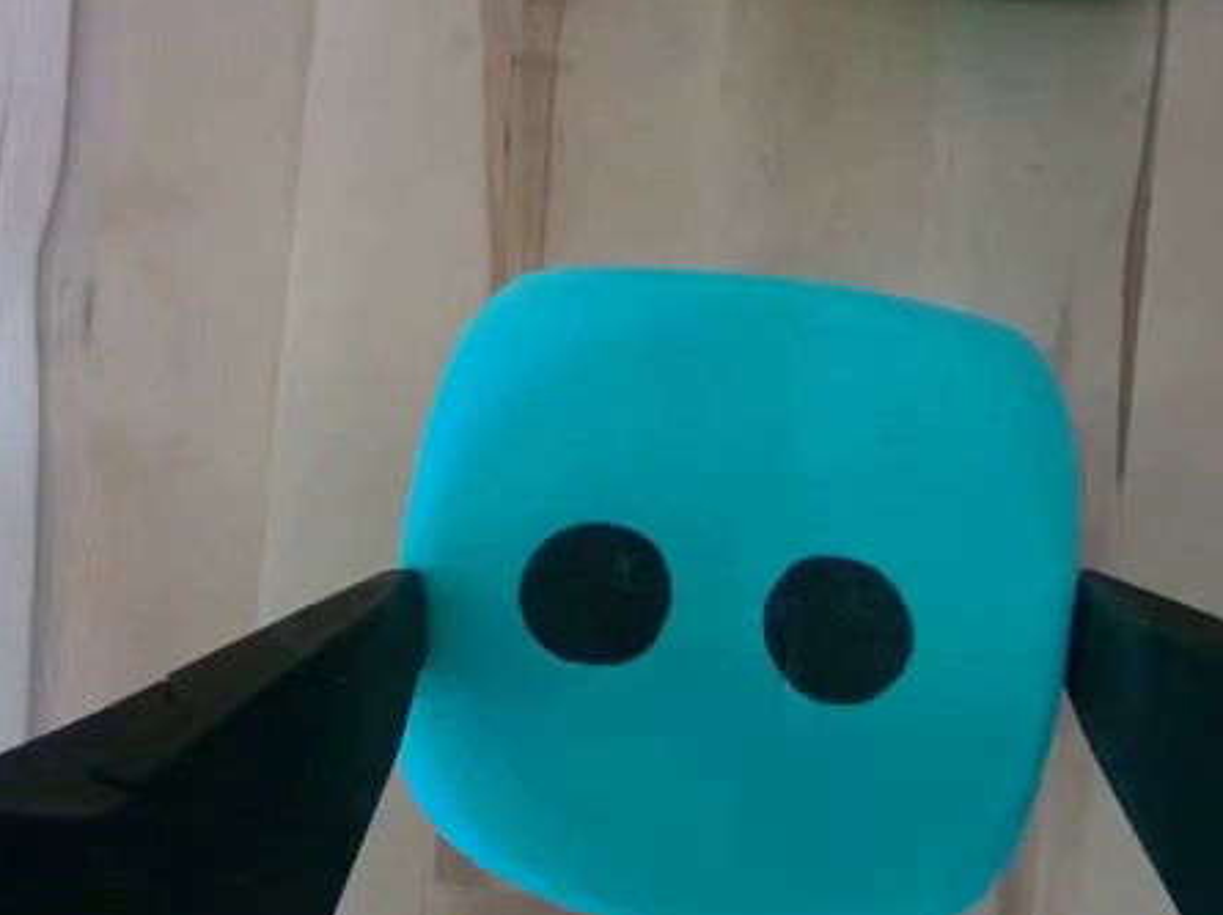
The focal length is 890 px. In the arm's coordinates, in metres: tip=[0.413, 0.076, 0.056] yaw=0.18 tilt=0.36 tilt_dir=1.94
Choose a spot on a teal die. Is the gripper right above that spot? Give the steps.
Teal die: at (735, 592)
Spot straight below the gripper: (744, 603)
Error right in the image ≈ -0.001 m
Error up in the image ≈ 0.001 m
Image right, in the arm's axes = (cos(yaw), sin(yaw)) = (cos(0.18), sin(0.18)) = (0.984, 0.179)
Image up, in the arm's axes = (-sin(yaw), cos(yaw)) = (-0.179, 0.984)
Move = error right × image right + error up × image up = -0.001 × (0.984, 0.179) + 0.001 × (-0.179, 0.984) = (-0.001, 0.001) m
Target = tip + move = (0.413, 0.076) + (-0.001, 0.001) = (0.412, 0.077) m
Distance to move = √((-0.001)² + 0.001²) = 0.001 m
Lined up (within 0.02 m)? 0.001 < 0.02, so yes
